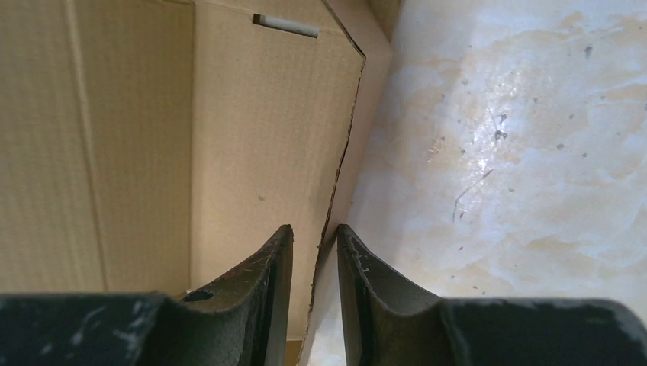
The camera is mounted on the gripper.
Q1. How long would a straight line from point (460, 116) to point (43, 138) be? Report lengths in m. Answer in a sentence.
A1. My estimate is 0.164 meters.

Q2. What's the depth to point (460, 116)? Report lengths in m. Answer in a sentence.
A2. I'd estimate 0.141 meters.

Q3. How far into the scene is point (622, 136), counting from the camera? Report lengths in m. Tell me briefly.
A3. 0.129 meters.

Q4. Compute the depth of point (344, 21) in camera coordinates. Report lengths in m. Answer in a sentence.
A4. I'd say 0.132 meters.

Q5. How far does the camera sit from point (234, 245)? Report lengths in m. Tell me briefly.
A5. Close to 0.196 meters.

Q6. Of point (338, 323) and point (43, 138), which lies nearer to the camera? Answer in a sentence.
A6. Point (43, 138) is the nearer one.

